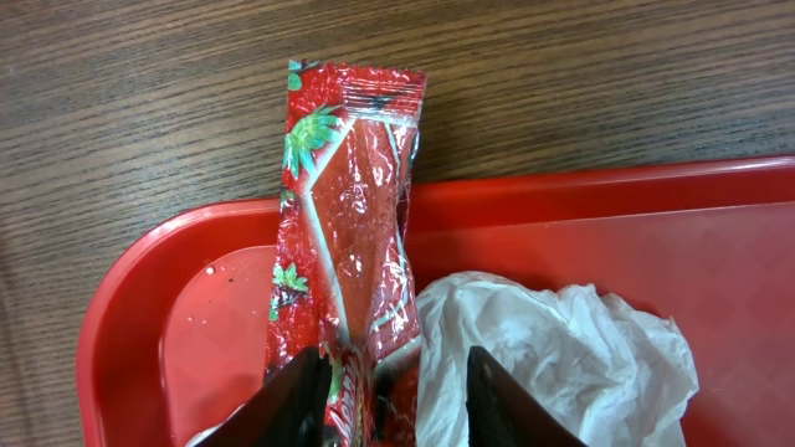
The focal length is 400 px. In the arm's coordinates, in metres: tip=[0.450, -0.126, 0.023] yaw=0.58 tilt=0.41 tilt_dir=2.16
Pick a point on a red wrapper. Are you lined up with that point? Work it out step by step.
Red wrapper: pixel (343, 309)
Going straight down, the gripper lands at: (393, 366)
Offset right in the image ≈ -0.011 m
Offset up in the image ≈ 0.017 m
Image right, in the arm's axes = (cos(yaw), sin(yaw)) = (cos(0.58), sin(0.58)) = (0.836, 0.548)
Image up, in the arm's axes = (-sin(yaw), cos(yaw)) = (-0.548, 0.836)
Move = offset right × image right + offset up × image up = -0.011 × (0.836, 0.548) + 0.017 × (-0.548, 0.836) = (-0.019, 0.008) m
New position = tip + move = (0.450, -0.126) + (-0.019, 0.008) = (0.431, -0.118) m
Distance to move = √((-0.019)² + 0.008²) = 0.021 m
Lined up (within 0.02 m)? 0.021 ≥ 0.02, so no
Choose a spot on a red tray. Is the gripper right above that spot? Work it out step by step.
Red tray: pixel (668, 234)
Going straight down, the gripper lands at: (393, 366)
Offset right in the image ≈ 0.085 m
Offset up in the image ≈ 0.031 m
Image right, in the arm's axes = (cos(yaw), sin(yaw)) = (cos(0.58), sin(0.58)) = (0.836, 0.548)
Image up, in the arm's axes = (-sin(yaw), cos(yaw)) = (-0.548, 0.836)
Move = offset right × image right + offset up × image up = 0.085 × (0.836, 0.548) + 0.031 × (-0.548, 0.836) = (0.054, 0.072) m
New position = tip + move = (0.450, -0.126) + (0.054, 0.072) = (0.504, -0.054) m
Distance to move = √(0.054² + 0.072²) = 0.090 m
Lined up (within 0.02 m)? 0.090 ≥ 0.02, so no
